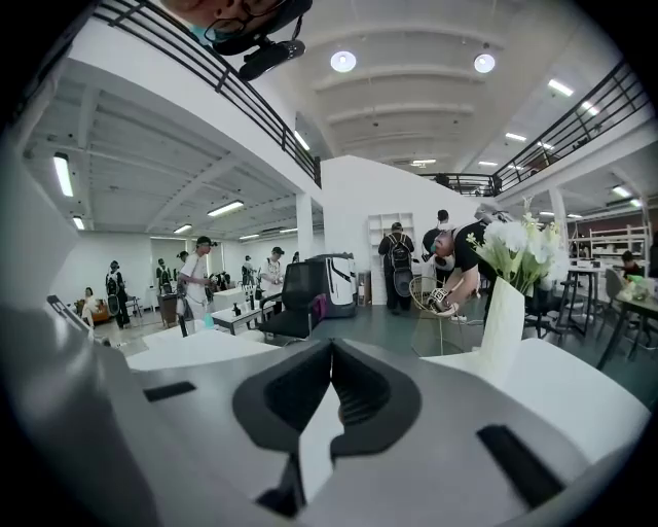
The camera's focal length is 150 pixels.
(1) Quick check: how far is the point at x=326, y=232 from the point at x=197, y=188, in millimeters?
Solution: 2987 mm or so.
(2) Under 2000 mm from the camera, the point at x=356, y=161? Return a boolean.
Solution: False
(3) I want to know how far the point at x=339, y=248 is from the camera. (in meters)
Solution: Maybe 3.835 m.
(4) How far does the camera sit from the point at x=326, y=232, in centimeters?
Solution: Maybe 396.7 cm.
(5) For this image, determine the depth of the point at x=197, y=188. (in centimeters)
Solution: I'd estimate 217.0 cm.
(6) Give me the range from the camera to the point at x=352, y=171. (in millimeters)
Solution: 3641 mm from the camera.
